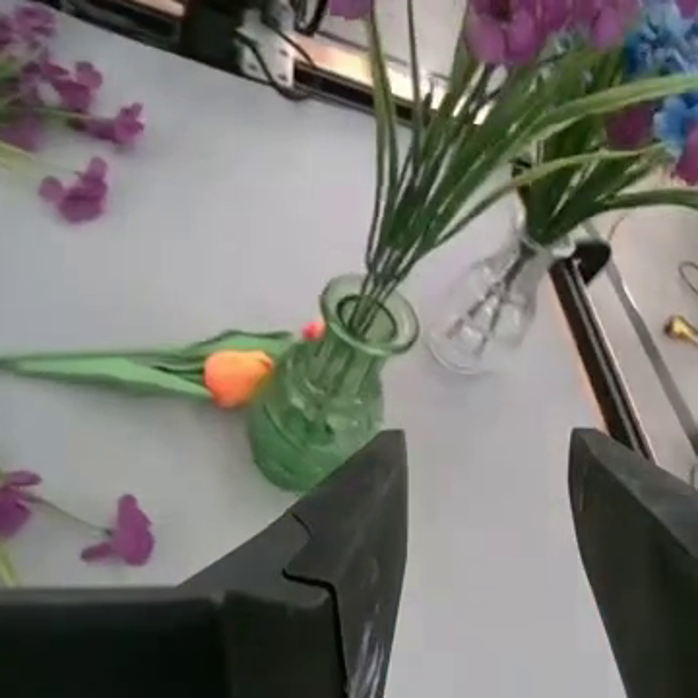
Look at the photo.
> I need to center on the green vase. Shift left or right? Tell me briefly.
Left, as far as I can tell.
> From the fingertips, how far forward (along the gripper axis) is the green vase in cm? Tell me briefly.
Roughly 20.1 centimetres.
